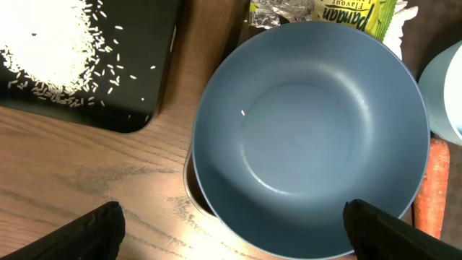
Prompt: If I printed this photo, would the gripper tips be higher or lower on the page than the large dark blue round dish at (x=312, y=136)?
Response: Lower

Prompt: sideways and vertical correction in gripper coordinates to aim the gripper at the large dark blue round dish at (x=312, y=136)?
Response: Right by 8.3 cm, down by 4.0 cm

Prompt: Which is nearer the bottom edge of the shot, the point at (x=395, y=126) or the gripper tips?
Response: The gripper tips

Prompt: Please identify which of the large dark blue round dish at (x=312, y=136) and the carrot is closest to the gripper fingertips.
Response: The large dark blue round dish

